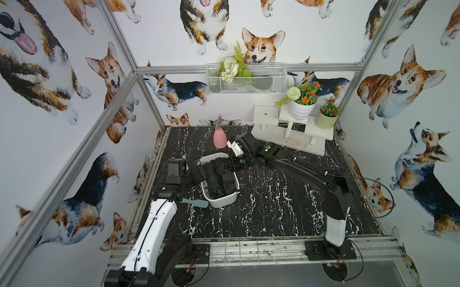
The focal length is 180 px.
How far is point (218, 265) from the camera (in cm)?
73.0
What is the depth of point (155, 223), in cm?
46.8
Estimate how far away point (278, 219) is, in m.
0.85
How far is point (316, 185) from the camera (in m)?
0.51
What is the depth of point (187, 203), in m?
0.89
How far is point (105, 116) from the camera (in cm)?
70.4
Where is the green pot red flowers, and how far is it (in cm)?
(326, 117), 94.2 cm
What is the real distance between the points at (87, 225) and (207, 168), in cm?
47.0
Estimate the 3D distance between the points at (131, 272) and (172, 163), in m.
0.29
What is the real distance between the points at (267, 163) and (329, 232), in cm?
33.3
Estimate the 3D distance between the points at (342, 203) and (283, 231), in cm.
42.0
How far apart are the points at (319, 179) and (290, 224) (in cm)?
43.8
